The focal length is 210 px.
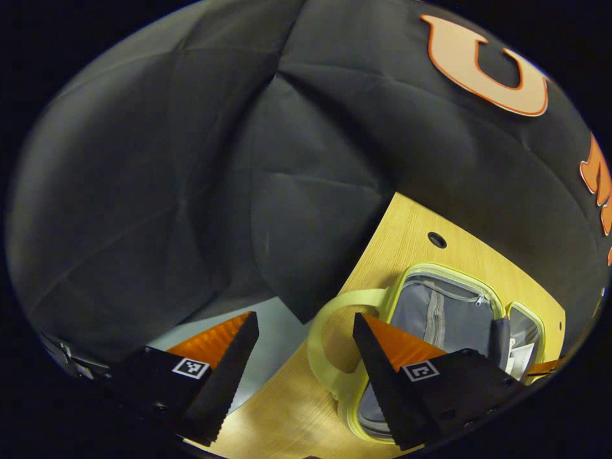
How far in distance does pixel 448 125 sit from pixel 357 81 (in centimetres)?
23.8

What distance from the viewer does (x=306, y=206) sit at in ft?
2.008

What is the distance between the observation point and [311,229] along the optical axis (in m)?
0.659

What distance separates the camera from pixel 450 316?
0.750ft

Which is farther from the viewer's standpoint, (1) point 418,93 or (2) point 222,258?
(2) point 222,258

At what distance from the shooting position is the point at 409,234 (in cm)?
42.8

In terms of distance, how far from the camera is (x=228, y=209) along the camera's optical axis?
560mm

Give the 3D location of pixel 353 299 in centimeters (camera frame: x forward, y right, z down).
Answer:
(23.0, 5.7, 9.6)

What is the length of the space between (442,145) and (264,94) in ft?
1.518

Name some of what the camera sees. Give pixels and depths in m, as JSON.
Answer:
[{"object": "suitcase handle", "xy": [316, 343], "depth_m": 0.182}]

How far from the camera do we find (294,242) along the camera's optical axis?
68.0 cm

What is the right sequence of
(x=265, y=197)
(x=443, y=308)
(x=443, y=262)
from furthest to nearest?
(x=265, y=197) → (x=443, y=262) → (x=443, y=308)

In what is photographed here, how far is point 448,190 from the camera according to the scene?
441 mm

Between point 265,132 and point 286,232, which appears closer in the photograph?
point 265,132

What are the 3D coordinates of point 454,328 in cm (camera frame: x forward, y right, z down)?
(21.1, 22.1, 16.6)

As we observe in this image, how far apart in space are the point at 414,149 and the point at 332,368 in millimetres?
523

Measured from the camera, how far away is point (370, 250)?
0.360 metres

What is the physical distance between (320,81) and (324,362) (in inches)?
23.86
